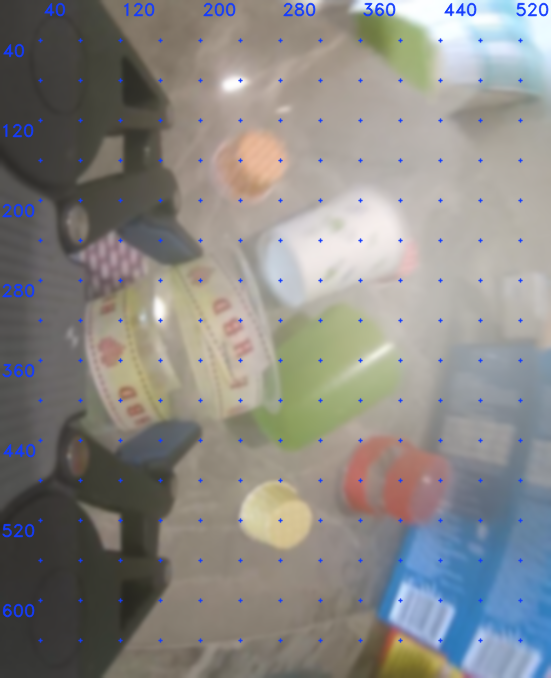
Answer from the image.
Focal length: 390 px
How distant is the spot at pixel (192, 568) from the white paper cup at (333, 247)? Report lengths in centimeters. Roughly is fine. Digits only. 24
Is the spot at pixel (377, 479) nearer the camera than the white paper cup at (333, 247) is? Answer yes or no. no
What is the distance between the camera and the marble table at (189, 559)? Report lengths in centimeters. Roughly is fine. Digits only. 24
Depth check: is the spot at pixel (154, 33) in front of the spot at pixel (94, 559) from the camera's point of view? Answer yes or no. no
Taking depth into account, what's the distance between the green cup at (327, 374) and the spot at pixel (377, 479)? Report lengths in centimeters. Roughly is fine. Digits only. 12
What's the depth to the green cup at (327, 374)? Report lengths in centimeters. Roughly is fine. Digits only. 22
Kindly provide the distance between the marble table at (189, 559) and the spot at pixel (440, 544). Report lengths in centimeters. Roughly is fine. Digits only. 24
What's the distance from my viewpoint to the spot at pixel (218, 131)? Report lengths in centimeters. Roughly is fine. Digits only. 25
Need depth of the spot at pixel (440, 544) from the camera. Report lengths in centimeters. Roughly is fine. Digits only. 32
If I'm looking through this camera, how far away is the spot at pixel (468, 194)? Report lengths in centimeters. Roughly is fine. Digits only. 42
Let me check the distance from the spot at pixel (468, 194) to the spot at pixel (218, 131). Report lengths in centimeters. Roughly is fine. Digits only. 33
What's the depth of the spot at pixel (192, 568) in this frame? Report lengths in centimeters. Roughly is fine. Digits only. 24
